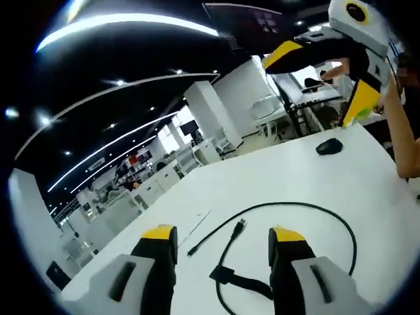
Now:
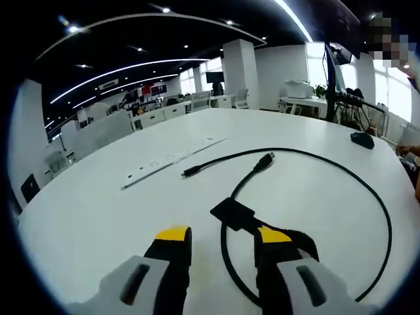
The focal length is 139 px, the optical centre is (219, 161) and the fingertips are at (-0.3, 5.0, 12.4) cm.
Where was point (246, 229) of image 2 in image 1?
[231, 282]
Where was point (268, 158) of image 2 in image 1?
[240, 225]
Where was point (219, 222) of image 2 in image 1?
[214, 282]
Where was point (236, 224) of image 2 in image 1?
[224, 280]
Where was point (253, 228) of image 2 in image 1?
[235, 281]
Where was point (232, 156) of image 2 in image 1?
[217, 229]
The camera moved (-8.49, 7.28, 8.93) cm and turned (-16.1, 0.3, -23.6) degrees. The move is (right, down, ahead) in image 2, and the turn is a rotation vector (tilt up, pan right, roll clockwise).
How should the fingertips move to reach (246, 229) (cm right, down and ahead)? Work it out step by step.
In image 1: (231, 282)
Lens distortion: too large to triangulate
Estimated depth ≈ 13.3 cm
Right of the camera ≈ 2.8 cm
Down from the camera ≈ 7.1 cm
Offset = (right, down, depth) - fingertips = (2.8, 7.1, 13.3) - (-0.3, 5.0, 12.4) = (3.1, 2.1, 0.9) cm
If I closed now, would that point be between the fingertips? no
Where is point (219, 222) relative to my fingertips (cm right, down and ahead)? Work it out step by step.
In image 1: (214, 282)
Lens distortion: too large to triangulate
Estimated depth ≈ 14.7 cm
Right of the camera ≈ -0.1 cm
Down from the camera ≈ 6.9 cm
Offset = (right, down, depth) - fingertips = (-0.1, 6.9, 14.7) - (-0.3, 5.0, 12.4) = (0.2, 1.9, 2.3) cm
If I closed now, would that point be between the fingertips? no
